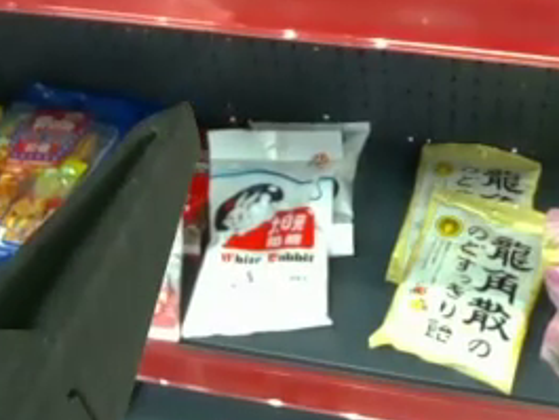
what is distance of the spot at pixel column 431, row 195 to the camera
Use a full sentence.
Seen from the camera, the spot at pixel column 431, row 195 lies at a depth of 69.5 cm.

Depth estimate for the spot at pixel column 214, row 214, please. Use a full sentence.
Seen from the camera, the spot at pixel column 214, row 214 lies at a depth of 69.8 cm.

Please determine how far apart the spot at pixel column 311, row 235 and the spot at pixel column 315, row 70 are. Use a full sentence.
The spot at pixel column 311, row 235 and the spot at pixel column 315, row 70 sit about 19.4 cm from each other.

